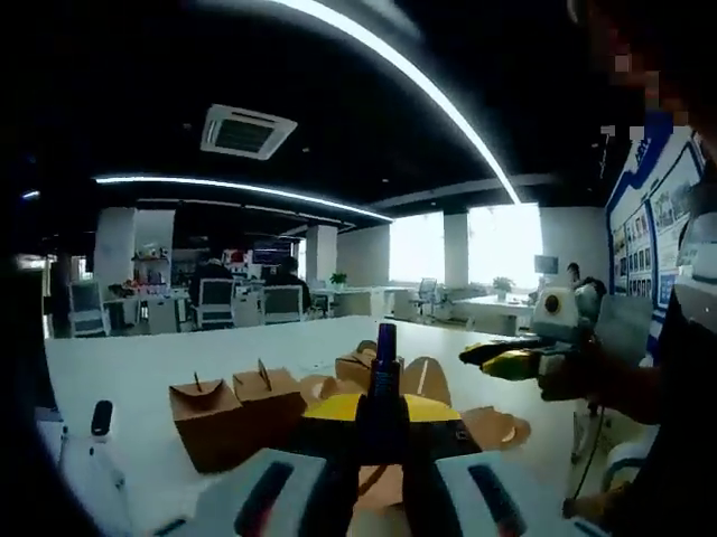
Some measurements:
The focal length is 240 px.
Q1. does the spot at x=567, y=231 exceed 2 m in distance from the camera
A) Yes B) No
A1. A) Yes

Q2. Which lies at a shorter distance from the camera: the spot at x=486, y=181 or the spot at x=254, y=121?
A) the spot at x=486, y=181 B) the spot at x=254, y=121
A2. B) the spot at x=254, y=121

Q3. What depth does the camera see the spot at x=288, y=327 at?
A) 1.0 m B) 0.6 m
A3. A) 1.0 m

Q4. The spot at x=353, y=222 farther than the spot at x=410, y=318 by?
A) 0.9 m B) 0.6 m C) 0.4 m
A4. A) 0.9 m

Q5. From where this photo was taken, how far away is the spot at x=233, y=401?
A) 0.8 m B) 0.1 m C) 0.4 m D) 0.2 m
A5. D) 0.2 m

